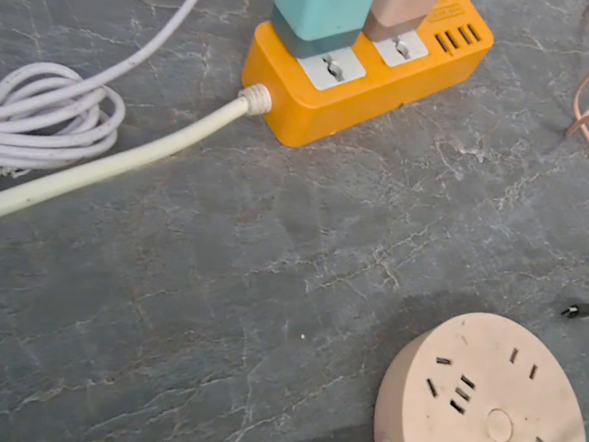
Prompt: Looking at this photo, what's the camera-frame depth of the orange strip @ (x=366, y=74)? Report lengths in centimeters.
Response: Estimated at 27.7 centimetres.

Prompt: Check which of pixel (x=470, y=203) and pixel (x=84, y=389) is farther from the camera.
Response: Farther: pixel (x=470, y=203)

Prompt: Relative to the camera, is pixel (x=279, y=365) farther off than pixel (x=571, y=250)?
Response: no

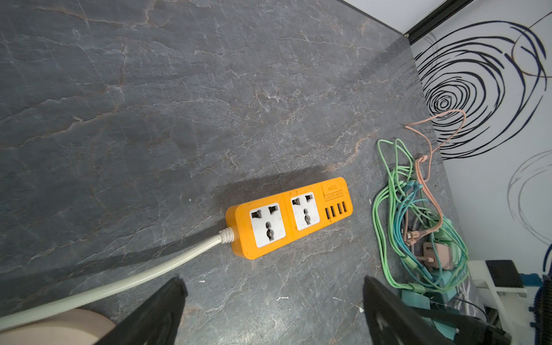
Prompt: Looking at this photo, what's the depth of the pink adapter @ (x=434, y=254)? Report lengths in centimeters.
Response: Estimated at 35.2 centimetres.

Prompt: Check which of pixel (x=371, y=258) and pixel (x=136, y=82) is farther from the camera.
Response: Farther: pixel (x=371, y=258)

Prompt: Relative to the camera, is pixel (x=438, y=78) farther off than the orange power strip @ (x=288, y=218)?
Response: yes

